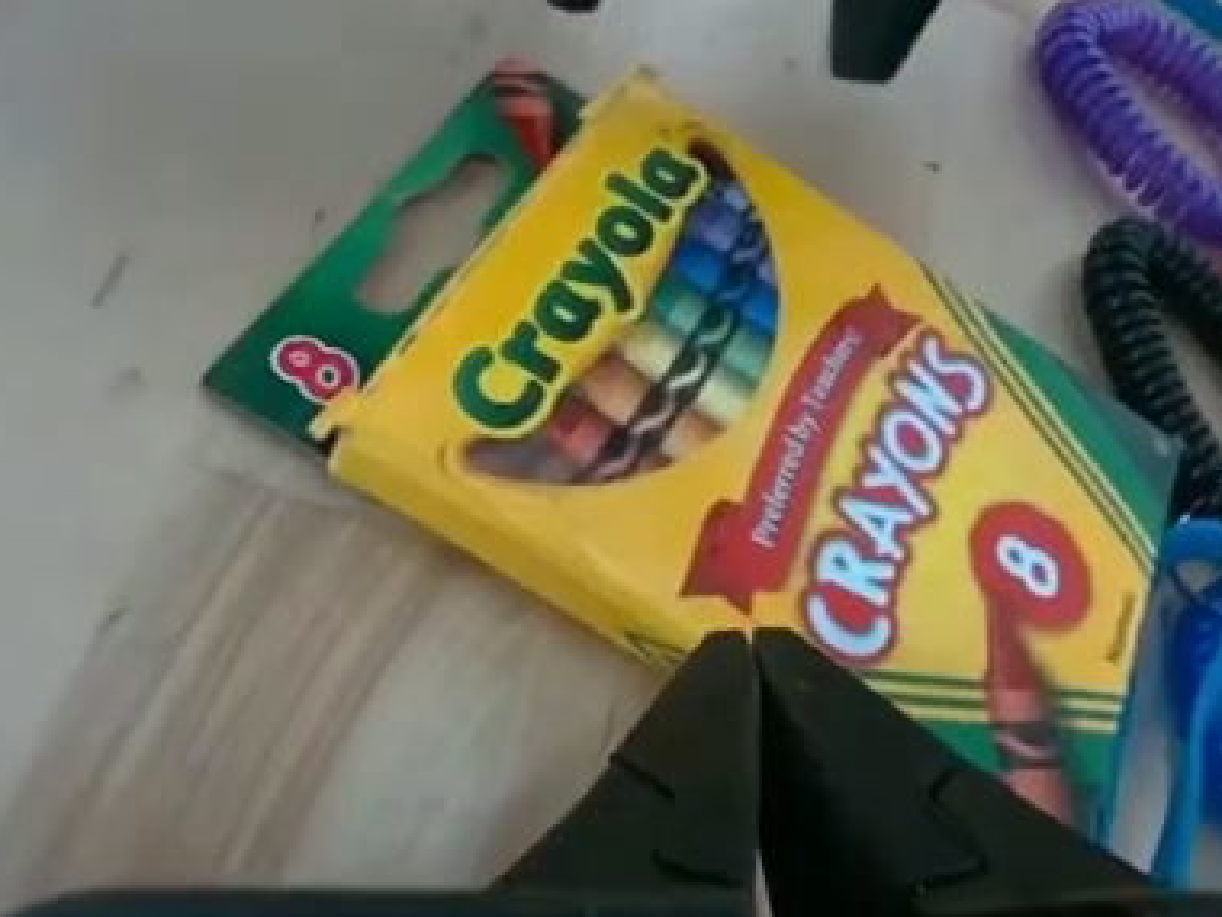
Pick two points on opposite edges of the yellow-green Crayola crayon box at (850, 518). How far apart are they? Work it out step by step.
Real size ≈ 9.6 cm
Edge pixels: (470, 259), (1123, 705)
Size in the image = √((1123 − 470)² + (705 − 259)²) = 791 px
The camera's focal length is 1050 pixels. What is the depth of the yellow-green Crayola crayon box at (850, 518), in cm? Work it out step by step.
Depth = focal length × real size ÷ size in the image = 1050 × 9.6 ÷ 791 = 12.7 cm
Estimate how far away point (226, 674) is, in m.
0.106
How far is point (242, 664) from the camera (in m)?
0.107
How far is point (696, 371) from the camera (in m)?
0.126
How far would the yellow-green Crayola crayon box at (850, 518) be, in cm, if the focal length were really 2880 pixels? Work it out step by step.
Depth = focal length × real size ÷ size in the image = 2880 × 9.6 ÷ 791 = 35.0 cm
